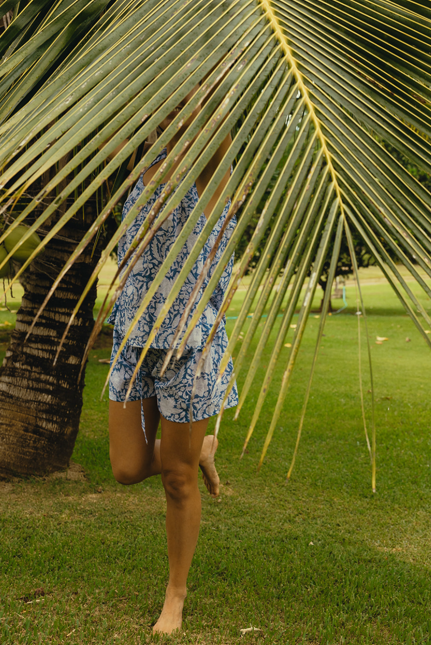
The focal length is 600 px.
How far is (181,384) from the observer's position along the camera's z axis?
2.20 m

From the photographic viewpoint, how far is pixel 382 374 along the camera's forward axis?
332 inches

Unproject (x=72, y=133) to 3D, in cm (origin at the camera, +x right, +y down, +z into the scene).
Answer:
(-26, -35, 109)

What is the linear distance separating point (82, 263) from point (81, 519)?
1.58 m

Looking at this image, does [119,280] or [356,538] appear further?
[356,538]

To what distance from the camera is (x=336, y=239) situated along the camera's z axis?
3.67 ft

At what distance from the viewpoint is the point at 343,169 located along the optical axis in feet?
3.77

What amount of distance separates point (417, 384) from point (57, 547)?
581 cm

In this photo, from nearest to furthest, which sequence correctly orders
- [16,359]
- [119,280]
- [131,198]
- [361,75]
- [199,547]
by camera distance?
[119,280]
[361,75]
[131,198]
[199,547]
[16,359]

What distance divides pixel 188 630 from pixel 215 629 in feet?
0.38

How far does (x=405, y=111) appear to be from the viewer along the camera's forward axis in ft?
4.08

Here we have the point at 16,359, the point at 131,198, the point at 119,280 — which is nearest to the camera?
the point at 119,280

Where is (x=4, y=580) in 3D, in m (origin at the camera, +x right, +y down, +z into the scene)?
(-0.93, 1.13, 2.62)

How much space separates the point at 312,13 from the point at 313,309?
1722 centimetres

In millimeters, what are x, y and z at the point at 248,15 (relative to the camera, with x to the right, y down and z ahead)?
(69, -650, 1262)

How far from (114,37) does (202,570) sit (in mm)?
2424

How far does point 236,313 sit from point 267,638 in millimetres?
14097

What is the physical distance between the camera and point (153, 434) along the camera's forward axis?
2476 millimetres

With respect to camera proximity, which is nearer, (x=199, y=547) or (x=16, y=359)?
(x=199, y=547)

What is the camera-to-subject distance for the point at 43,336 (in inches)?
152

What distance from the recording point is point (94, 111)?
1.12 meters

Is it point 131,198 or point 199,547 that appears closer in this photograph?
point 131,198

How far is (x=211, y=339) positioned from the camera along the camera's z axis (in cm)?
104
